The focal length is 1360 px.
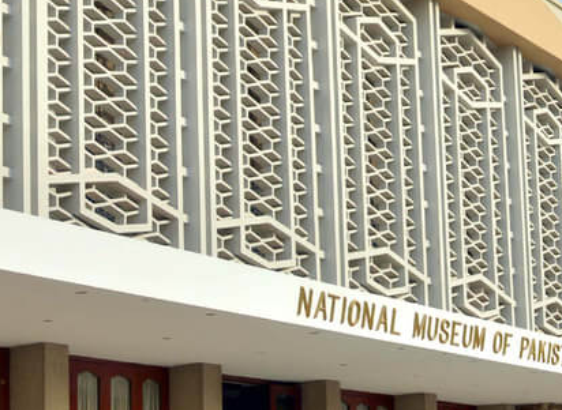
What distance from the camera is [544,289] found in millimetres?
23931

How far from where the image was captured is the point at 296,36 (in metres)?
18.8

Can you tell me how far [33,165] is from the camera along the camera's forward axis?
13738 millimetres

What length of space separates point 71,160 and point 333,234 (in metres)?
5.00

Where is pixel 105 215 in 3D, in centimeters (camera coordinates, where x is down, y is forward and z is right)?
(12, 1506, -194)

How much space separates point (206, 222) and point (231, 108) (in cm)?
185

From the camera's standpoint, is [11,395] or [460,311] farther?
[460,311]

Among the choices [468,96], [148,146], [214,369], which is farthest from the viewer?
[468,96]

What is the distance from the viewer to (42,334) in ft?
52.0

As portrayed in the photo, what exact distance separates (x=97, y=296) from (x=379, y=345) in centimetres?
545

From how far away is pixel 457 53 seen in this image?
22.7m

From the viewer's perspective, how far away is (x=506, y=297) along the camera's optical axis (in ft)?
73.3

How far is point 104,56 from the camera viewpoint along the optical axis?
15.8 meters

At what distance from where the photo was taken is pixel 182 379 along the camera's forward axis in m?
19.0

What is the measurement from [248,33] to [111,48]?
2.91 metres

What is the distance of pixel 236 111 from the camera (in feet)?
56.0

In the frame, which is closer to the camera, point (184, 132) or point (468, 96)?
point (184, 132)

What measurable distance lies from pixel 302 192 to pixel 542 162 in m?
7.89

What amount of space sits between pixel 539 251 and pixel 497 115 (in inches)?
96.1

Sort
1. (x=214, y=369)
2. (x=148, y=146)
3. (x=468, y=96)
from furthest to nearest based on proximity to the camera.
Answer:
1. (x=468, y=96)
2. (x=214, y=369)
3. (x=148, y=146)

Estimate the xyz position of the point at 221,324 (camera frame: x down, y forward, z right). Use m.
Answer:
(1.35, 15.39, -0.67)

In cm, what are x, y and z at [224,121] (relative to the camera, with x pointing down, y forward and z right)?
(-103, 1698, -70)

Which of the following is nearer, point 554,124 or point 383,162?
point 383,162
